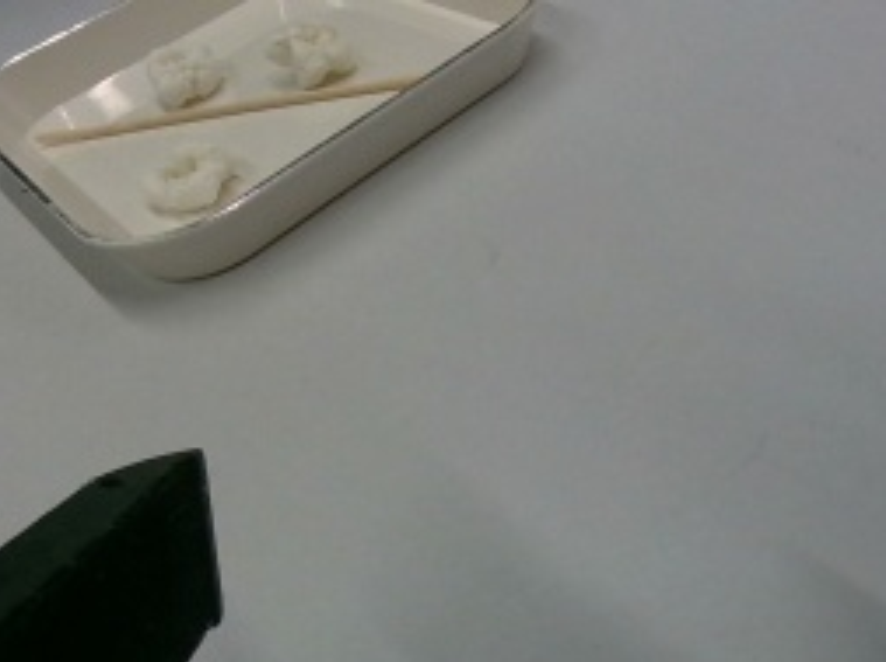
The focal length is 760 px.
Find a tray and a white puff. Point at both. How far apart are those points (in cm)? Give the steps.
Tray: at (103, 166), depth ≈ 23.3 cm
White puff: at (187, 71), depth ≈ 23.9 cm
Offset across the image ≈ 3.9 cm
Depth offset = 23.9 − 23.3 = 0.6 cm
Straight-line distance = √(offset across the image² + depth offset²) = √(3.9² + 0.6²) = 3.9 cm
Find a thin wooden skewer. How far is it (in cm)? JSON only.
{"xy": [68, 134], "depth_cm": 25.0}
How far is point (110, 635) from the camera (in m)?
0.069
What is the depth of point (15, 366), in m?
0.184
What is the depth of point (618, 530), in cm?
12.8
